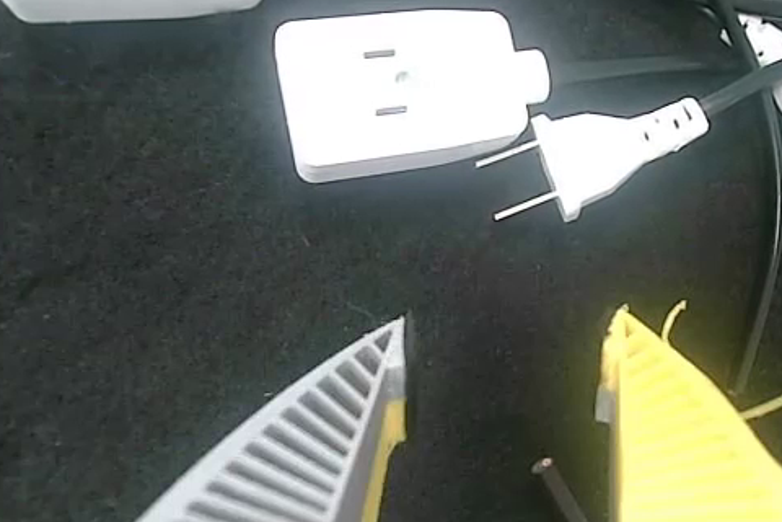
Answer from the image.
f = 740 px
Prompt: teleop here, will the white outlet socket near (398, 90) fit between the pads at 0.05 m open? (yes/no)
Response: Yes

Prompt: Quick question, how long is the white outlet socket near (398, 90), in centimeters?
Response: Probably 5.6 cm.

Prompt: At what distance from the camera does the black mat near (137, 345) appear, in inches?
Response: It's roughly 6.0 in from the lens.

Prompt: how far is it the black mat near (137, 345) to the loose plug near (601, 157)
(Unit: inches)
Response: Close to 4.2 in.

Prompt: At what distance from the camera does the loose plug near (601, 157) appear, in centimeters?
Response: 16.4 cm, roughly.

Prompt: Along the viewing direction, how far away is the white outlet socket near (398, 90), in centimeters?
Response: Estimated at 15.0 cm.

